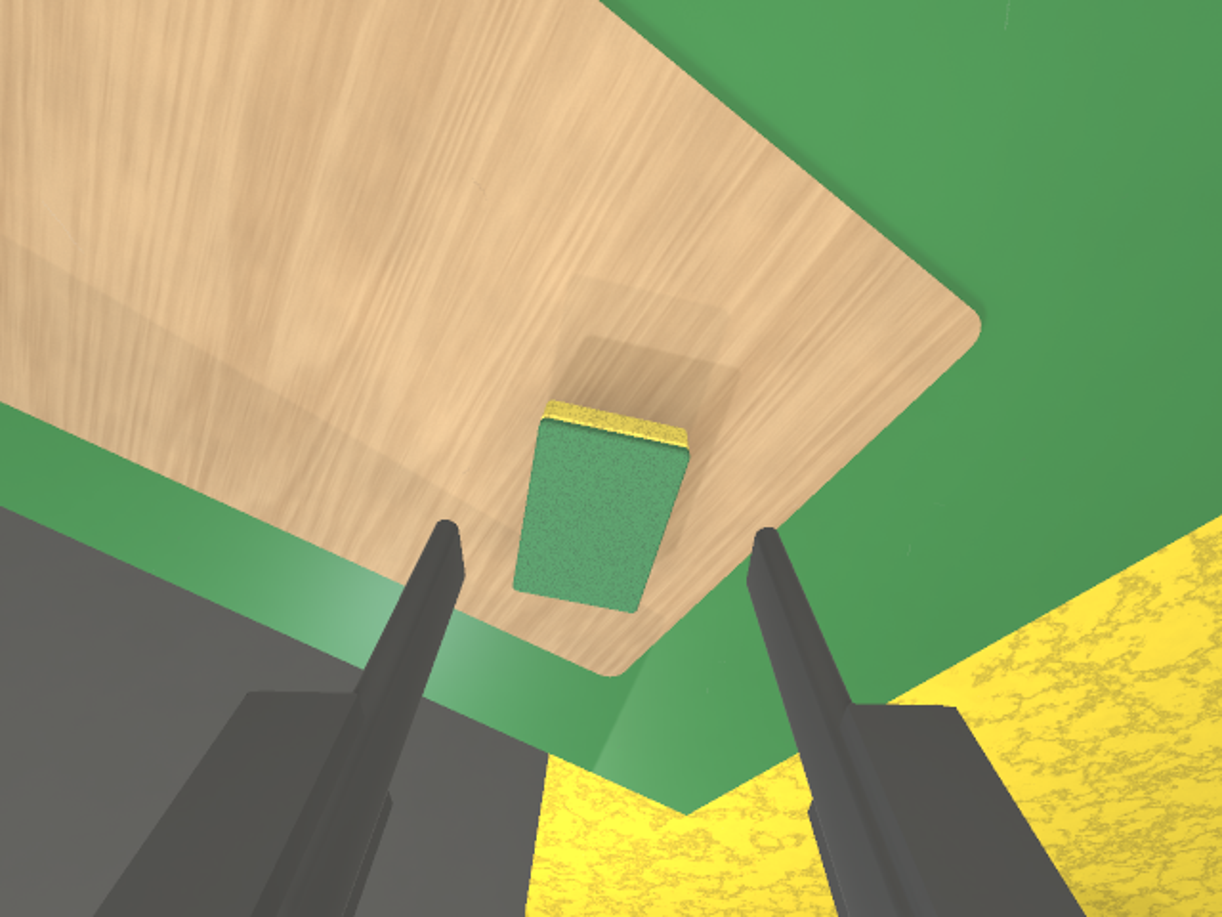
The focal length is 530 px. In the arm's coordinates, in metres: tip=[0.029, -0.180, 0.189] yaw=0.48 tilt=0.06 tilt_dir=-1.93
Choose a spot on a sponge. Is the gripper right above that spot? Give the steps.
Sponge: at (598, 505)
Going straight down, the gripper lands at: (624, 351)
Offset right in the image ≈ -0.009 m
Offset up in the image ≈ -0.067 m
Image right, in the arm's axes = (cos(yaw), sin(yaw)) = (cos(0.48), sin(0.48)) = (0.887, 0.462)
Image up, in the arm's axes = (-sin(yaw), cos(yaw)) = (-0.462, 0.887)
Move = offset right × image right + offset up × image up = -0.009 × (0.887, 0.462) + (-0.067) × (-0.462, 0.887) = (0.023, -0.064) m
Goal = tip + move = (0.029, -0.180) + (0.023, -0.064) = (0.052, -0.244) m
Distance to move = √(0.023² + (-0.064)²) = 0.068 m
Lined up (within 0.02 m)? 0.068 ≥ 0.02, so no
